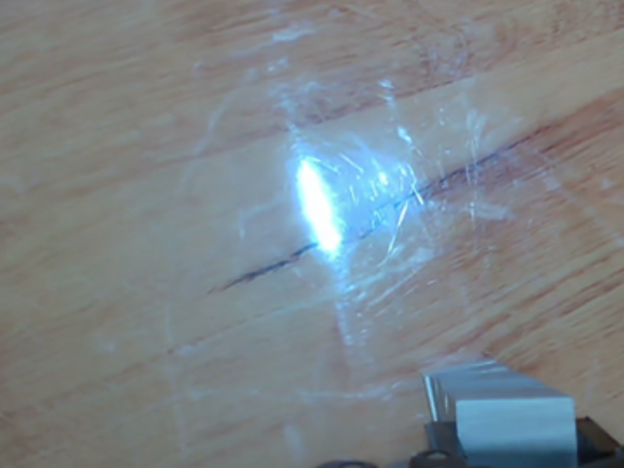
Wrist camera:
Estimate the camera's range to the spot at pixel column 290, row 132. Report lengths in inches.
14.1

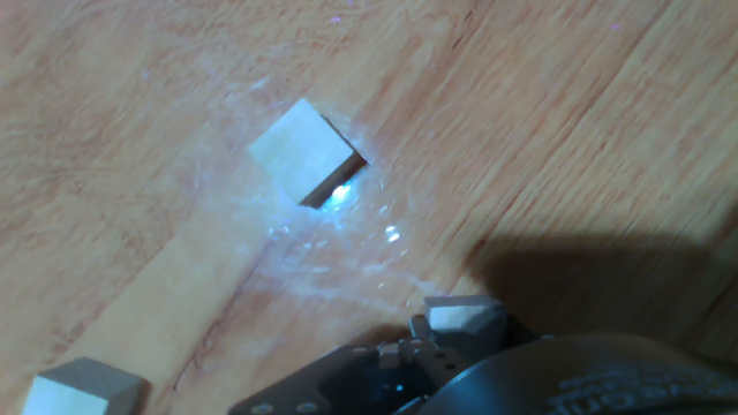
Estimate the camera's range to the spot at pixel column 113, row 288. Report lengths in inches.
9.0

